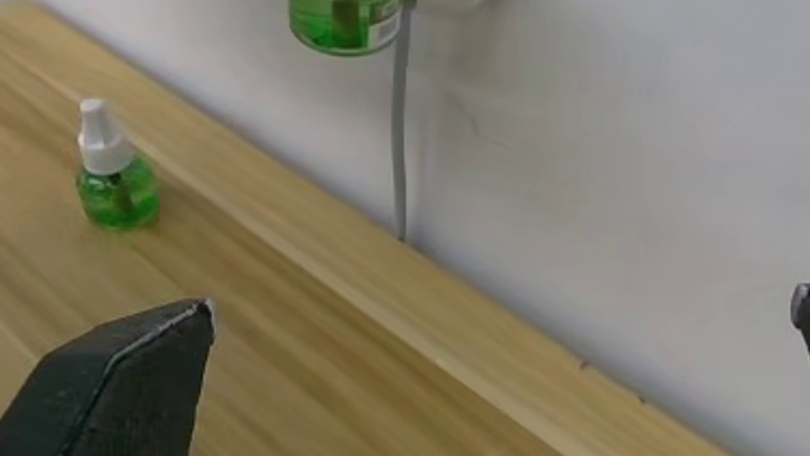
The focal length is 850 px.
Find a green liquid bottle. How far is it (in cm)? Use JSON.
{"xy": [117, 186], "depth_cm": 50.9}
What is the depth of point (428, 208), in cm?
52.1
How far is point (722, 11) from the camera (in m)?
0.327
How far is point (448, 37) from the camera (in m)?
0.423
